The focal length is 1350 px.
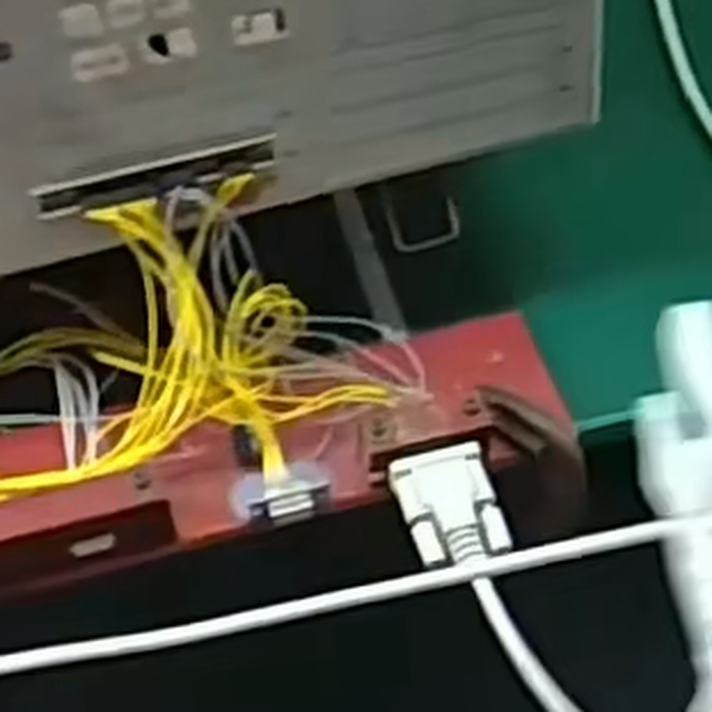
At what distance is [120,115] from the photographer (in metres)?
0.47

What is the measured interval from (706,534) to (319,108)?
0.783 ft

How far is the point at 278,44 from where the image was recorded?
467 mm

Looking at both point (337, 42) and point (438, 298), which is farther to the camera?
point (438, 298)

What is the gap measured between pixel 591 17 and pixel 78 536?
262 mm

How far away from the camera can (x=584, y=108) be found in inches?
20.63

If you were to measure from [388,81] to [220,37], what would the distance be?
63 mm

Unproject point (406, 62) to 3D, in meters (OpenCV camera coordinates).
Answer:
(0.018, -0.103, 0.484)

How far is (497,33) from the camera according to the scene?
487mm

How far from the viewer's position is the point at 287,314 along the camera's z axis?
53.3 centimetres

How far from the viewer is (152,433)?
19.29 inches

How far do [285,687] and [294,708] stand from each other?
0.01 m

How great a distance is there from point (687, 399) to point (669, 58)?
34.1 centimetres

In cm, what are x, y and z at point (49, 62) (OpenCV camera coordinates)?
(-9.9, -9.4, 44.5)

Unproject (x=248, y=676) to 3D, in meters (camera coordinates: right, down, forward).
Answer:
(-0.068, 0.203, 0.845)

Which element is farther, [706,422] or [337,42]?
[337,42]

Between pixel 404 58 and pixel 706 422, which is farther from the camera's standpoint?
pixel 404 58

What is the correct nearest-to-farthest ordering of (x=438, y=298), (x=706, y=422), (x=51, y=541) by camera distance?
(x=706, y=422) → (x=51, y=541) → (x=438, y=298)

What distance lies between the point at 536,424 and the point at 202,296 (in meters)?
0.13

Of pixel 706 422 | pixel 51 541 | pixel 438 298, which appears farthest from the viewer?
pixel 438 298

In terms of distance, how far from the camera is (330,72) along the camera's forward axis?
0.48m

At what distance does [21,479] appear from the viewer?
1.588ft

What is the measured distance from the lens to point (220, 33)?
459 mm
